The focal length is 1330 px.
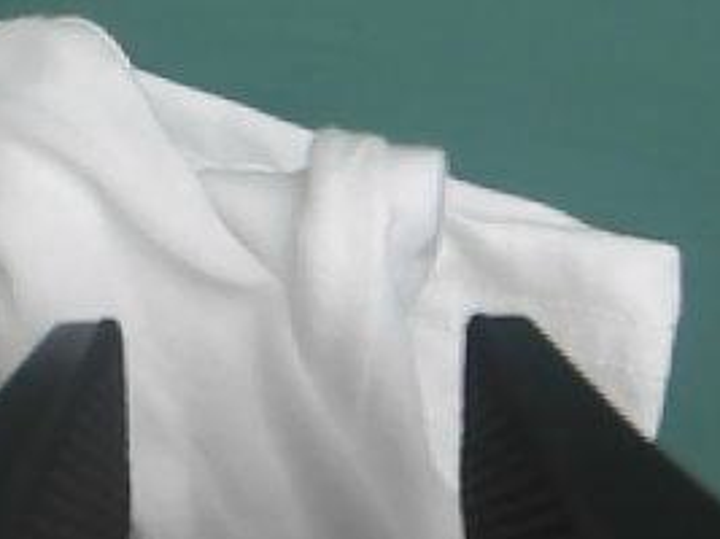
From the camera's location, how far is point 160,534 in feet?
0.470

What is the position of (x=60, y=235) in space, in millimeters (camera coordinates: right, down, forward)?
(-32, -3, 140)

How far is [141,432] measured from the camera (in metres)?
0.142

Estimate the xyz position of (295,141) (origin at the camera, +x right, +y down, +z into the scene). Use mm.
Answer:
(-10, -19, 201)

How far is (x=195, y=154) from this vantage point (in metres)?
0.194

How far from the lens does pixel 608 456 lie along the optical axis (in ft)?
0.316

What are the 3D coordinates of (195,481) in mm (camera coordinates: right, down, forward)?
(-17, 22, 143)

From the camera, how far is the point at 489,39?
8.34 inches

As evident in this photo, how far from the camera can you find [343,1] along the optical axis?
20.9 cm

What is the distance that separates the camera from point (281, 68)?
0.683ft

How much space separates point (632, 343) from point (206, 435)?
0.287ft

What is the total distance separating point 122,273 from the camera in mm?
141

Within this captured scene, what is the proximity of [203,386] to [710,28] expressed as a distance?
0.380 feet

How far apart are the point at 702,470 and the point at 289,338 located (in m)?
0.102

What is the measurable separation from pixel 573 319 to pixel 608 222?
0.73 inches

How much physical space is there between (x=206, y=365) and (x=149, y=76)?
7.3cm

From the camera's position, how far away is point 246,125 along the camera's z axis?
7.88 inches
